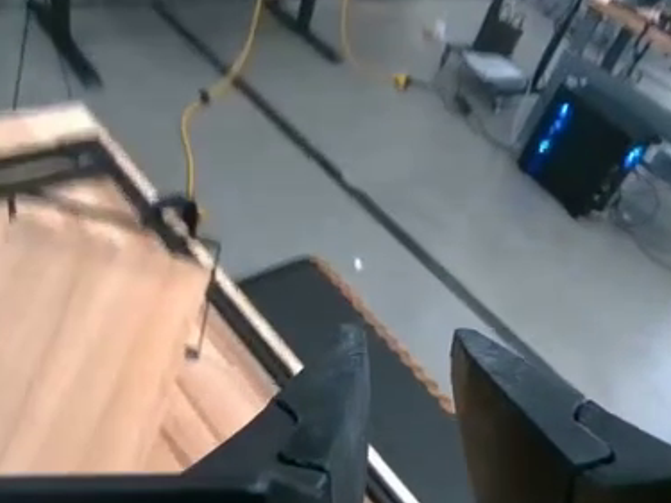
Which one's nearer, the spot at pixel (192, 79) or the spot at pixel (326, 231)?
the spot at pixel (326, 231)
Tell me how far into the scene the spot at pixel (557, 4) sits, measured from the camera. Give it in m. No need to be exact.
4.6 metres
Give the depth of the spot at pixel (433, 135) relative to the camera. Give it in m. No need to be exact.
3.0 metres
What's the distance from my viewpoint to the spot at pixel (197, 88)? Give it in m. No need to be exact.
2.7 metres
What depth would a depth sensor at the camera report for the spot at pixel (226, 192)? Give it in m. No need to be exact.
2.3 metres
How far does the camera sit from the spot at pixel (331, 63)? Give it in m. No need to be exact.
3.3 metres
